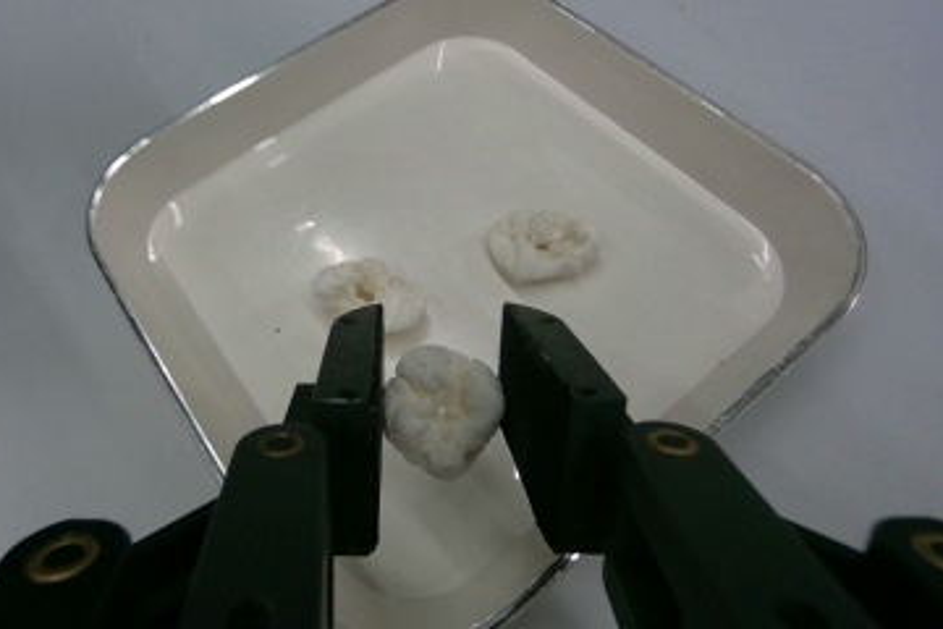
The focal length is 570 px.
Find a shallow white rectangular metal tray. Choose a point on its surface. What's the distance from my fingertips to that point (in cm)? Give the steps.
Where the fingertips would meet: pixel (439, 347), depth ≈ 11.2 cm
Shallow white rectangular metal tray: pixel (462, 111), depth ≈ 17.7 cm
Ahead = object depth − fingertip depth = 17.7 − 11.2 = 6.5 cm
Right of the fingertips ≈ 1.2 cm
Down from the fingertips ≈ -7.0 cm
Straight-line distance = √(ahead² + right² + down²) = √(6.5² + 1.2² + (-7.0)²) = 9.6 cm
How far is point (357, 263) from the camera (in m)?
0.14
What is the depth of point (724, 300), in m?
0.14
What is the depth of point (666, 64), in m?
0.18
